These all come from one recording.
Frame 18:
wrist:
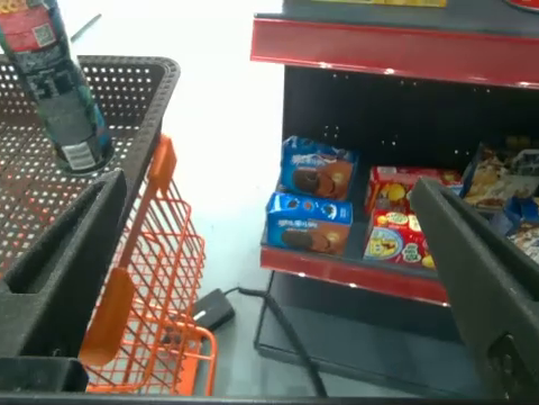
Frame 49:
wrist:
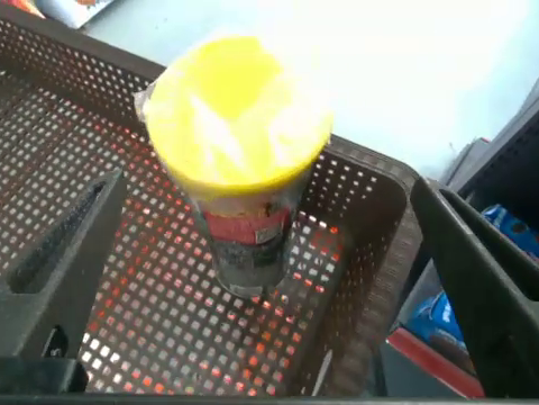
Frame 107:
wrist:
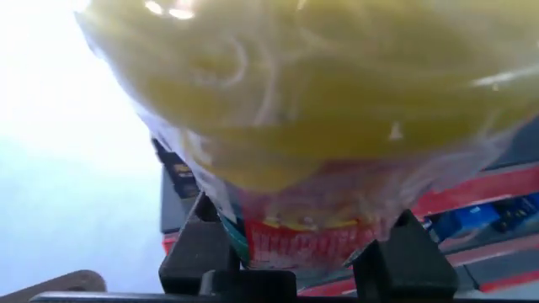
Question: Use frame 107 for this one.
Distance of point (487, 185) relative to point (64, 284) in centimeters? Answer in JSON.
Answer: {"value_cm": 54}

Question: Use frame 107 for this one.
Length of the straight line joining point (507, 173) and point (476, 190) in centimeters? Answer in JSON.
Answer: {"value_cm": 4}

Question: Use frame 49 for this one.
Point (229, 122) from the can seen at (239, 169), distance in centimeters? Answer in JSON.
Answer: {"value_cm": 2}

